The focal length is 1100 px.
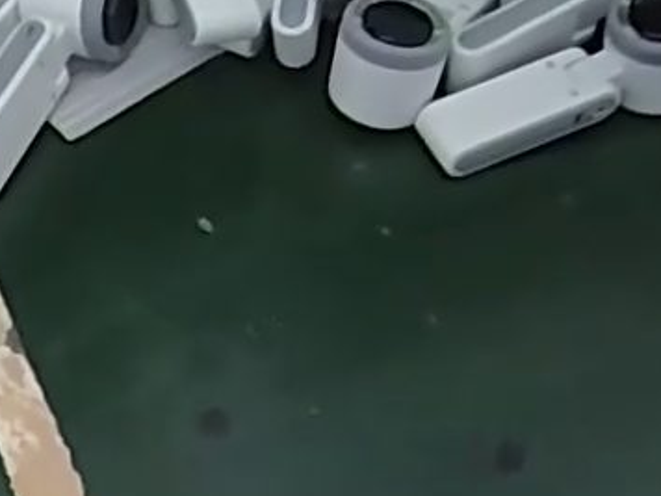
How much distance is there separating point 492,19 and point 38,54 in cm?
24.7

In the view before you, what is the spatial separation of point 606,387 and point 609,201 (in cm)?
12.8

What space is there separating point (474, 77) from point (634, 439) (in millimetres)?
220

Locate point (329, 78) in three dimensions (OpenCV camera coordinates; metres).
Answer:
(-0.001, -0.093, 0.616)

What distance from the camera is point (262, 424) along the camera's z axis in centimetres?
49.3

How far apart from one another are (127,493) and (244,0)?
28.4cm

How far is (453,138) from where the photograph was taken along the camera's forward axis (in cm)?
58.4

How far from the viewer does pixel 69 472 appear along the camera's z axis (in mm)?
472

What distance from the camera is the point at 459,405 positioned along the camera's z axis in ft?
1.64

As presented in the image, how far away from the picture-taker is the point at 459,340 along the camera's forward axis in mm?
519

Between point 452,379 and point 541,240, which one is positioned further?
point 541,240

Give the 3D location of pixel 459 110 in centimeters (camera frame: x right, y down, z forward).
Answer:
(6.8, -7.3, 59.7)

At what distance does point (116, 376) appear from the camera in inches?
19.91

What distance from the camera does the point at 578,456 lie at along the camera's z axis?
48.4cm

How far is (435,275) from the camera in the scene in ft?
1.79

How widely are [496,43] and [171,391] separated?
261mm

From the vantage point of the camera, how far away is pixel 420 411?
498 mm

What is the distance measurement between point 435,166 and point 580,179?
0.253ft

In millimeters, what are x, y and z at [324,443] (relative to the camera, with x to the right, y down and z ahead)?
(-3, 88, 489)
